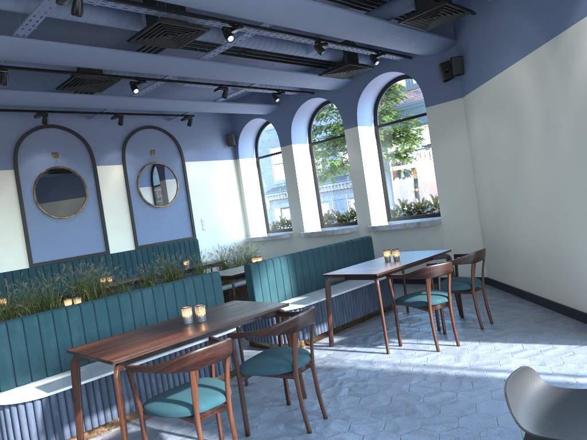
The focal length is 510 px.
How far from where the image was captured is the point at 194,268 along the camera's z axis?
786 cm

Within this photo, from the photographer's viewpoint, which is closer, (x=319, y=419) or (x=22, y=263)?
(x=319, y=419)

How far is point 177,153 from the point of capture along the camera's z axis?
990 centimetres

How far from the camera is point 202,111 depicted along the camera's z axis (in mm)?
8895

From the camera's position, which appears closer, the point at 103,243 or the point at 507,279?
the point at 507,279

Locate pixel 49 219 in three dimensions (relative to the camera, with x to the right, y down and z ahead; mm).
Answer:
(-3908, -5, 8125)

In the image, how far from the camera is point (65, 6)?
476cm

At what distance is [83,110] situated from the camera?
8671 millimetres

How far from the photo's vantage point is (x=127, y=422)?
398cm

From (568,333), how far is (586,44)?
8.21ft

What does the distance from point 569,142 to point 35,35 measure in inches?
231

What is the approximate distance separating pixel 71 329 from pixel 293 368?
1.95m

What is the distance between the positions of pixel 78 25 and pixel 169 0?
80.3 inches

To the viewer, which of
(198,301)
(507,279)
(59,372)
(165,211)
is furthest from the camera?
(165,211)

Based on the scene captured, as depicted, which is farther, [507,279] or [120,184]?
[120,184]

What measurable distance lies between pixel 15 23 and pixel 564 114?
570cm

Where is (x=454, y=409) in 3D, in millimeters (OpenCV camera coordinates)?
(1069, 1260, 3380)

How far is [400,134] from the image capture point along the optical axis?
8.55 meters

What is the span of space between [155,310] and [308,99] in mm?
5724

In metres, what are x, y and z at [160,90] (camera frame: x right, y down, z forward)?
(-2.38, -2.32, 9.07)

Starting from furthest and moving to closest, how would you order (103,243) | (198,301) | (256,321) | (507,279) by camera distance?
(103,243) > (507,279) > (256,321) > (198,301)

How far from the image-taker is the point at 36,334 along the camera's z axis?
154 inches

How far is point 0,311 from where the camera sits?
566 cm
